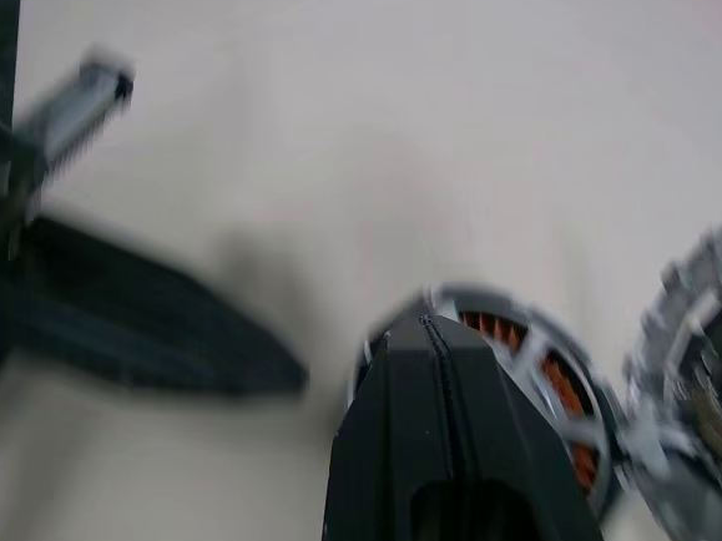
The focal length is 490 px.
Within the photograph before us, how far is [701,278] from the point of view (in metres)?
0.132

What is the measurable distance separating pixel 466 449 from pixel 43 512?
0.138 meters

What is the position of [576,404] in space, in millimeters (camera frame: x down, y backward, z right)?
(45, -163, 72)

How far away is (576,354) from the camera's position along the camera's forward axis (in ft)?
0.566

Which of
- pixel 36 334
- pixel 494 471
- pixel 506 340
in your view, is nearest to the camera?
pixel 494 471

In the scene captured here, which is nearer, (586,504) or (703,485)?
(586,504)

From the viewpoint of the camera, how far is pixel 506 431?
2.45 inches

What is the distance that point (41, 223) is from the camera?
4.92 inches

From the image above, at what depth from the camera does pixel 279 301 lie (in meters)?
0.190

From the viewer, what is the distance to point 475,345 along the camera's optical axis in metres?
0.076

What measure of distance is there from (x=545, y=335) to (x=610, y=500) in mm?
55

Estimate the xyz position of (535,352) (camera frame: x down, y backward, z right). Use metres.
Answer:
(0.028, -0.169, 0.061)

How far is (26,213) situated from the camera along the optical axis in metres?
0.121

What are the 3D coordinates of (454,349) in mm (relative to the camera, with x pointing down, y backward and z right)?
(12, -74, 14)

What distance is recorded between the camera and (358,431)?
0.217 feet

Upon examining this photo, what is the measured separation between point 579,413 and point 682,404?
0.030 m

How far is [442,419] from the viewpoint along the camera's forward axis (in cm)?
6.4

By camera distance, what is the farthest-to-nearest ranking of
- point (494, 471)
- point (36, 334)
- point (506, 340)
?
1. point (506, 340)
2. point (36, 334)
3. point (494, 471)

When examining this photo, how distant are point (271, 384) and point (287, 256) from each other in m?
0.089

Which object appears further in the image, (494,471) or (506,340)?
(506,340)

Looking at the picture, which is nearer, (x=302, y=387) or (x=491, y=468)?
(x=491, y=468)

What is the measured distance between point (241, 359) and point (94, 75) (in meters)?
0.087

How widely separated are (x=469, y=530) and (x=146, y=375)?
0.080m
